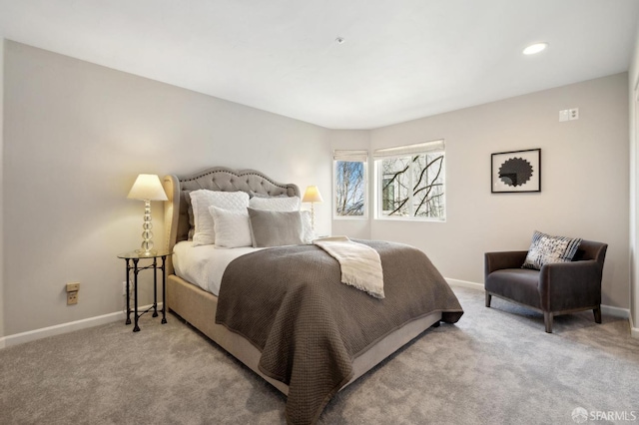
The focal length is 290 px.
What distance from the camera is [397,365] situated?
6.63 ft

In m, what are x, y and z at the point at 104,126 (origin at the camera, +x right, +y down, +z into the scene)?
(-2.04, -0.82, 2.79)

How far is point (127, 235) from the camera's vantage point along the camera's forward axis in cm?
295

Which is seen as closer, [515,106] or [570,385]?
[570,385]

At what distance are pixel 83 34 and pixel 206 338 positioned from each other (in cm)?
261

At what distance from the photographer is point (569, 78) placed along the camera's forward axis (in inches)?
121

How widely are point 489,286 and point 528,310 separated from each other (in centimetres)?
47

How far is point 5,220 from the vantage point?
7.66 ft

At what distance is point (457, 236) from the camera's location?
4.13m

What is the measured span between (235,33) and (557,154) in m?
3.55

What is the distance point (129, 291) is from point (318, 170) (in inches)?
122

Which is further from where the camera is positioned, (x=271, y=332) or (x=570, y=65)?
(x=570, y=65)

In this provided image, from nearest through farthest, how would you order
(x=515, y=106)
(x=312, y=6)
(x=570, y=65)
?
(x=312, y=6) < (x=570, y=65) < (x=515, y=106)

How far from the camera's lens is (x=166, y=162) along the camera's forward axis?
3197 mm

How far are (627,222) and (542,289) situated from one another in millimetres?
1309

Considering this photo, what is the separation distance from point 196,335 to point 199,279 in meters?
0.50

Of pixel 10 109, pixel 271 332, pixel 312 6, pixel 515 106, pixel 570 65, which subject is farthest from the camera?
pixel 515 106

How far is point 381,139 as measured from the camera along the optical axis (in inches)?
195

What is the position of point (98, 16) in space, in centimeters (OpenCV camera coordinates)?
(-156, -138, 206)

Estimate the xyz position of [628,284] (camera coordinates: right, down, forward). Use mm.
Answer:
(3073, 720, 2916)

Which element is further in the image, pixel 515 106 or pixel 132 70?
pixel 515 106

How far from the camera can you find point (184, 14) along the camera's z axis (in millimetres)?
2037

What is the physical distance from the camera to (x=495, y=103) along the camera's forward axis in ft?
12.2
